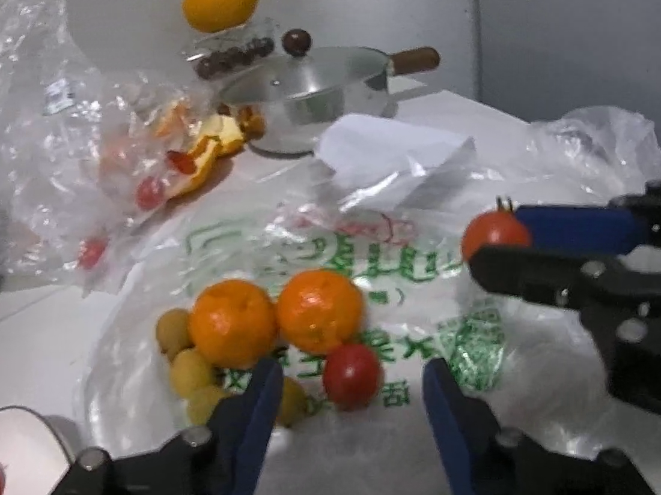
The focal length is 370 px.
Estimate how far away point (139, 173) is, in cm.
26.9
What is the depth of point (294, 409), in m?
0.150
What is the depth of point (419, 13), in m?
0.583
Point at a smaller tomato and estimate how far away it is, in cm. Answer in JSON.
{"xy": [353, 383], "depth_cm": 14.7}
